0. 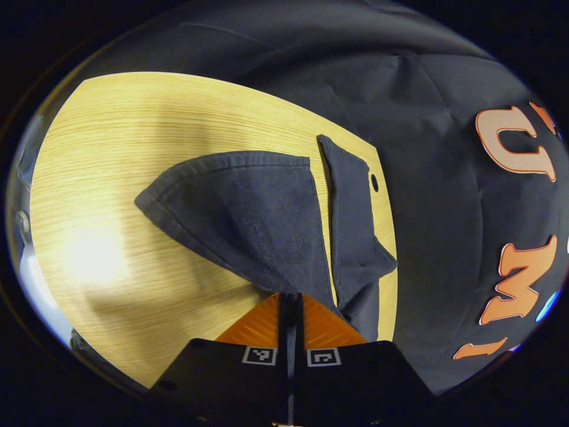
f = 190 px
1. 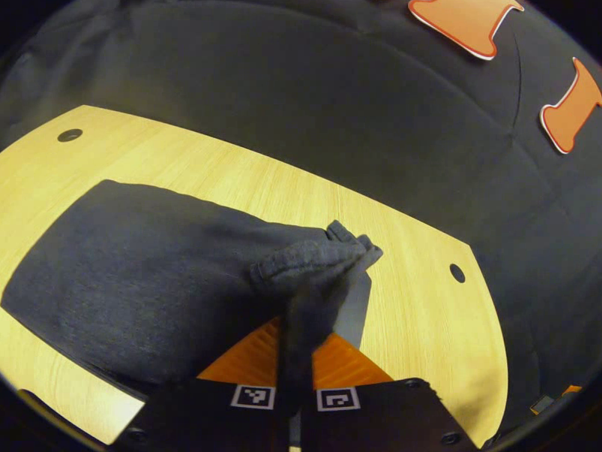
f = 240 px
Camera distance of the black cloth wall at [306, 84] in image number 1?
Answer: 34.6 cm
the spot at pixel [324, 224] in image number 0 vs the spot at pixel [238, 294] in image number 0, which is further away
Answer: the spot at pixel [324, 224] in image number 0
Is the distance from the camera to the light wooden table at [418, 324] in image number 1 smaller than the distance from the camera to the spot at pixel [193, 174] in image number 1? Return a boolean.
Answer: true
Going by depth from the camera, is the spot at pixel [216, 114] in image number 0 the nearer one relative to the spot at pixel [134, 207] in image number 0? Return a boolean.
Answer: false
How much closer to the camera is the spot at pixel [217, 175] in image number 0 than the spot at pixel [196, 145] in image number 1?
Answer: 28.9 cm
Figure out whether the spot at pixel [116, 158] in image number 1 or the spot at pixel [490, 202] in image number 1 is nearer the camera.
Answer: the spot at pixel [116, 158] in image number 1
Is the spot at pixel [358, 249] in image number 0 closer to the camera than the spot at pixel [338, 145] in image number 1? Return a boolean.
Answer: true
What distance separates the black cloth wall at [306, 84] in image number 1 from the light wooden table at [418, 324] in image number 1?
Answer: 48.7 cm
